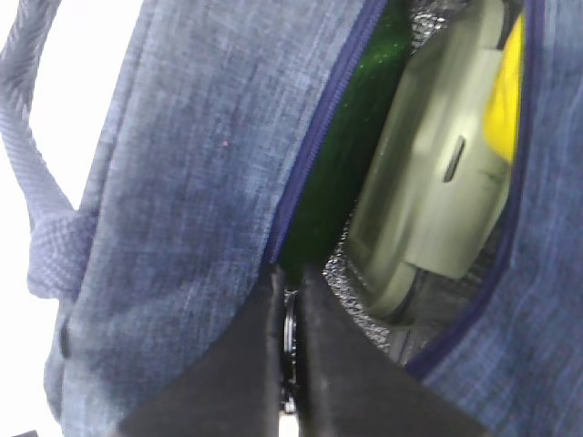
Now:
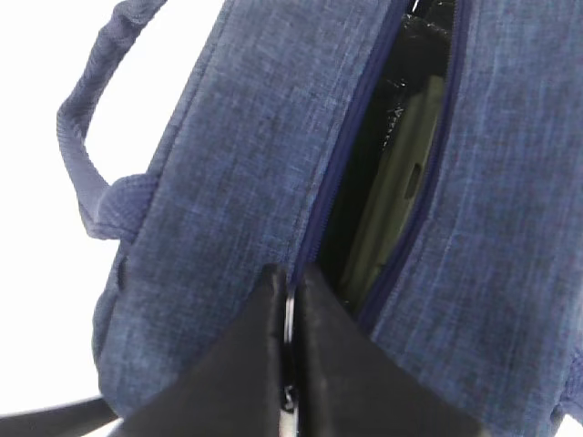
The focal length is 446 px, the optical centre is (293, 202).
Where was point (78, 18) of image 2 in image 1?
out of view
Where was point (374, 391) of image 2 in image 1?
on the gripper
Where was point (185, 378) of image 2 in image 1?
on the gripper
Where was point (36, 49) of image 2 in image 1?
out of view
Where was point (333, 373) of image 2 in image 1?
on the gripper
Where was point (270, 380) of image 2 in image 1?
on the gripper
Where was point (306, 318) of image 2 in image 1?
on the gripper
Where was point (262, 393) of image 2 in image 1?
on the gripper
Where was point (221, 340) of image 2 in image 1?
on the gripper
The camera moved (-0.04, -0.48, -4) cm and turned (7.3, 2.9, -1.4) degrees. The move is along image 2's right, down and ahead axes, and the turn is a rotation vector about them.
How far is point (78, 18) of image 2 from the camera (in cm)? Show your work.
In image 1: out of view, so can't triangulate
Estimated depth ≈ 42.5 cm
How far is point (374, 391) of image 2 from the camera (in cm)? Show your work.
In image 1: it moves with the camera, so can't triangulate
Estimated depth ≈ 6.6 cm
